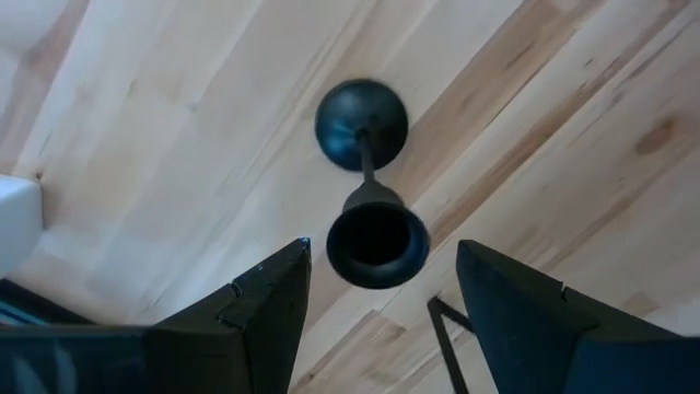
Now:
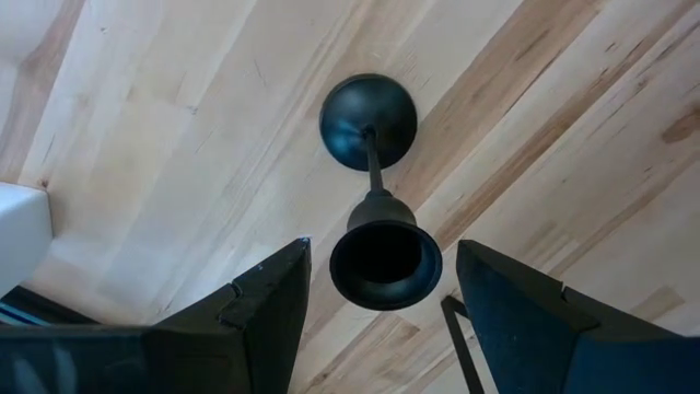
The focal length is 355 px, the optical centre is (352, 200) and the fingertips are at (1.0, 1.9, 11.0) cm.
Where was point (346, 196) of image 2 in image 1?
[339, 196]
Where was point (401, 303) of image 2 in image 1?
[393, 282]
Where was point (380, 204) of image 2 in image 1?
[373, 191]
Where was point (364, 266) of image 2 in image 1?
[358, 247]
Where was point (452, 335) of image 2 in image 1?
[438, 337]
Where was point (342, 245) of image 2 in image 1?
[338, 226]
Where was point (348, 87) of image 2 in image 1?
[343, 90]
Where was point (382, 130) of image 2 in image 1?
[375, 133]
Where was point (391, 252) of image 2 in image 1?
[383, 234]
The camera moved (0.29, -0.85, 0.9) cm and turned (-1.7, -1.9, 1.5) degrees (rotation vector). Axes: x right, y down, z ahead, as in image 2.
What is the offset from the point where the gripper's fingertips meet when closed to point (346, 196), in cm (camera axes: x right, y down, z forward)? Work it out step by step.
In image 1: (339, 196)
Lens distortion: small
Without the rotation = (339, 196) rotated by (1.7, 1.9, -1.5) degrees = (351, 186)
Shift in y = 186 - 196 = -10 px
Pixels from centre = 186 - 200 = -14 px
Depth = (focal length * move down - pixels from centre * move ahead) / shift = (355 * (-0.85) - (-14) * 0.9) / (-10) = (-301.75 - (-12.6)) / (-10) = -289.15 / (-10) = 28.9 cm
Right of the camera = (x - centre x) * depth / focal length = (346 - 352) * 28.9 / 355 = -0.5 cm
Down from the camera = (y - centre y) * depth / focal length = (196 - 200) * 28.9 / 355 = -0.3 cm
Offset = (right, down, depth) - fingertips = (-0.5, -0.3, 28.9) - (1.0, 1.9, 11.0) = (-1.5, -2.2, 17.9) cm
Between the fingers? no
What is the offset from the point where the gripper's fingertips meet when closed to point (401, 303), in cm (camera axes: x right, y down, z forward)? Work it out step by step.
In image 1: (393, 282)
Lens distortion: small
Without the rotation = (393, 282) rotated by (1.7, 1.9, -1.5) degrees = (407, 270)
Shift in y = 270 - 303 = -33 px
Pixels from centre = 270 - 200 = 70 px
Depth = (focal length * move down - pixels from centre * move ahead) / shift = (355 * (-0.85) - 70 * 0.9) / (-33) = (-301.75 - 63) / (-33) = -364.75 / (-33) = 11.1 cm
Right of the camera = (x - centre x) * depth / focal length = (401 - 352) * 11.1 / 355 = 1.5 cm
Down from the camera = (y - centre y) * depth / focal length = (303 - 200) * 11.1 / 355 = 3.2 cm
Offset = (right, down, depth) - fingertips = (1.5, 3.2, 11.1) - (1.0, 1.9, 11.0) = (0.5, 1.3, 0.1) cm
Between the fingers? maybe
